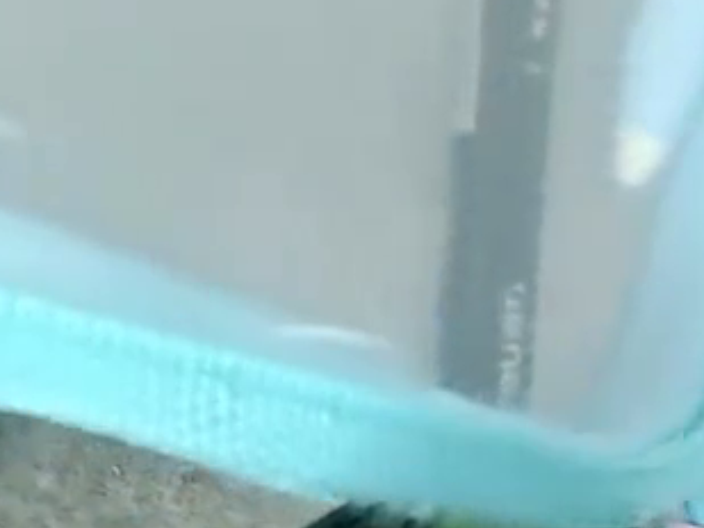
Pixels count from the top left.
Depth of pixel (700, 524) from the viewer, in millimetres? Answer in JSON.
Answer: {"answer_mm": 213}
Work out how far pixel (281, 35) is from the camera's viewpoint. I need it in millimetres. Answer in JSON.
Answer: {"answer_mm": 180}
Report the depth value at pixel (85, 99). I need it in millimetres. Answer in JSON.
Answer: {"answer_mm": 188}
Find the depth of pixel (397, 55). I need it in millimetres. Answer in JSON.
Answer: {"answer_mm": 178}
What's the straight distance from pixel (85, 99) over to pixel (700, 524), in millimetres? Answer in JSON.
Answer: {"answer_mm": 149}
